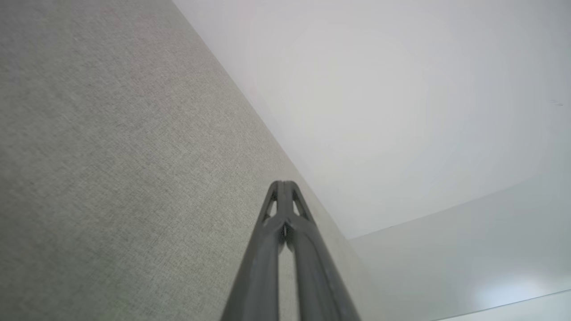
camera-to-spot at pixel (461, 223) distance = 0.76 metres
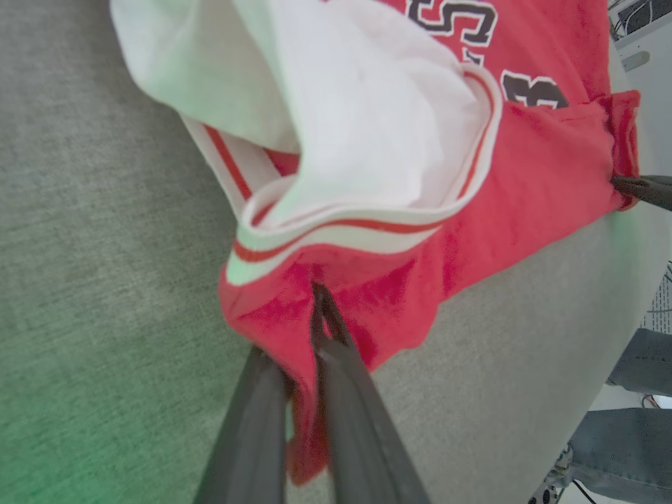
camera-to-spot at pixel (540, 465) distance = 0.22 metres
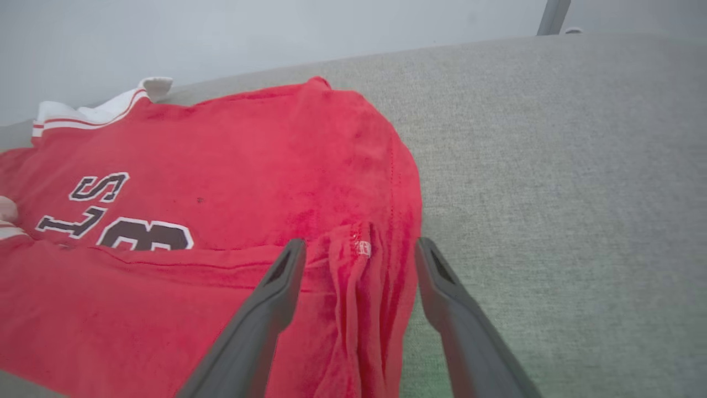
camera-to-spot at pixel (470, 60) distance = 0.26 metres
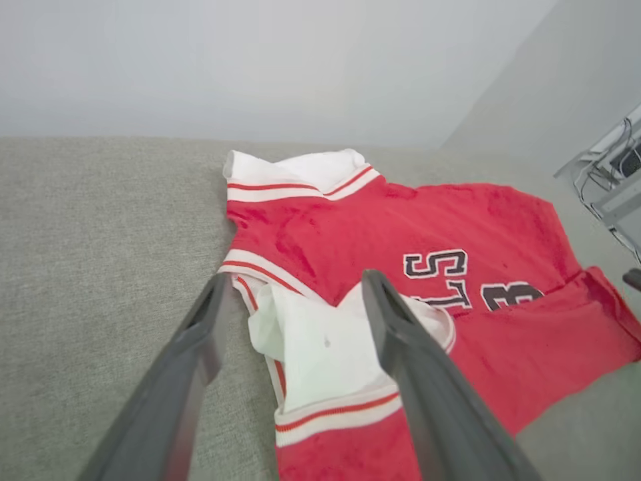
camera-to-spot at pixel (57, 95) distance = 0.34 metres
